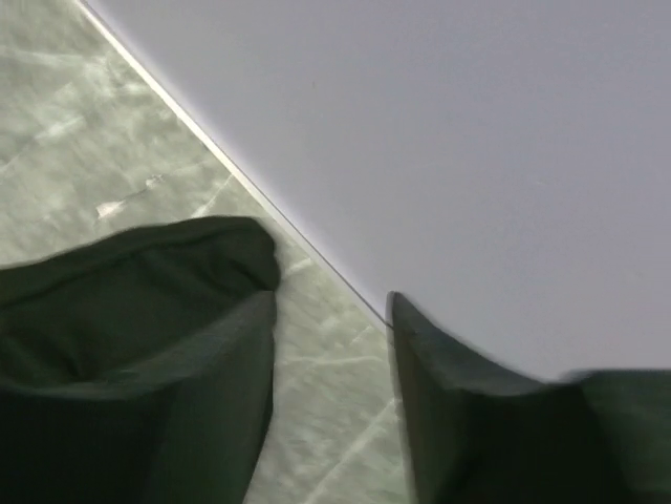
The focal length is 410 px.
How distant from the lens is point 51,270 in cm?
23.6

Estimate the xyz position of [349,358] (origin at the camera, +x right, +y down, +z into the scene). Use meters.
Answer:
(0.005, 0.089, 0.341)

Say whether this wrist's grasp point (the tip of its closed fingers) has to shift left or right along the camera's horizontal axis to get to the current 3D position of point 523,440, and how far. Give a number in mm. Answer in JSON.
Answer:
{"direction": "right", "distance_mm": 24}

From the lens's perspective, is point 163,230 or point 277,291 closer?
point 163,230

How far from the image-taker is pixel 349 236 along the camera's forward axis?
0.322 meters

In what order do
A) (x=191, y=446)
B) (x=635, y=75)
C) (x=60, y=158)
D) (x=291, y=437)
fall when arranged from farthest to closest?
(x=291, y=437)
(x=60, y=158)
(x=635, y=75)
(x=191, y=446)

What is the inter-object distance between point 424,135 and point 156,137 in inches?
7.60

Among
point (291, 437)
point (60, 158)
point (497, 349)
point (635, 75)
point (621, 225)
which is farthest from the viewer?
point (497, 349)

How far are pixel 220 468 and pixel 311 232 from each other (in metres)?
0.263

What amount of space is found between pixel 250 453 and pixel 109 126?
255 mm

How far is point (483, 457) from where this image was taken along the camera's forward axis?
2.18 inches

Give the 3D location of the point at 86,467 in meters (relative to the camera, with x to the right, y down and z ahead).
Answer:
(-0.031, 0.026, 0.049)

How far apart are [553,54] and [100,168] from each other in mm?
267

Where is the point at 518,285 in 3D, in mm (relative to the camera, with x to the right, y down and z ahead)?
(112, 22, 263)

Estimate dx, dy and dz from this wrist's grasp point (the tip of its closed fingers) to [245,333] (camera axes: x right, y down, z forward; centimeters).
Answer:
(-2.0, 0.3, -4.3)

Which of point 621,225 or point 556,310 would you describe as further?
point 556,310

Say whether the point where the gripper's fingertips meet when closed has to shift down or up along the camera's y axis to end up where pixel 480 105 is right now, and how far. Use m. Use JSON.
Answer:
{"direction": "up", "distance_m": 0.089}

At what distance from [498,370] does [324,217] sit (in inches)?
9.87

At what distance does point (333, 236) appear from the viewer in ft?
1.088

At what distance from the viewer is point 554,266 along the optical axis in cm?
23.8

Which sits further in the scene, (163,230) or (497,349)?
(497,349)

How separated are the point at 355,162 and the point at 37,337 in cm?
20.7

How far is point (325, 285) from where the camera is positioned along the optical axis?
34.7 centimetres

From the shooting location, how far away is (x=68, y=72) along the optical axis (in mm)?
273

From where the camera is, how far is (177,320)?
0.267 metres

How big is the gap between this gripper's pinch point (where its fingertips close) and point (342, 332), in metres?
0.201

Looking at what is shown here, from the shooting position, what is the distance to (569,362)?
0.284 m
